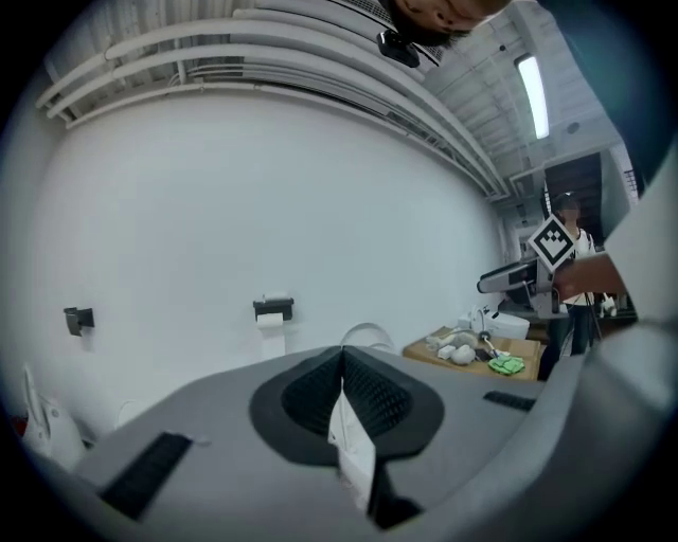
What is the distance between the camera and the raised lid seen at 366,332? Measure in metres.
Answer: The raised lid seen at 366,332 sits about 0.691 m away.
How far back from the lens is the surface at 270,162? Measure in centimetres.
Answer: 71.7 cm.
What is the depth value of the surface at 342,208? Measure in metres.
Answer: Approximately 0.880 m.
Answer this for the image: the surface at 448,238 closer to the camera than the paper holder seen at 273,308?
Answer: Nope
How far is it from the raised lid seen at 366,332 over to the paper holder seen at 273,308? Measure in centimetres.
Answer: The distance is about 41.7 cm.
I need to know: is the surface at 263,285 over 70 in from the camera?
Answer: Nope
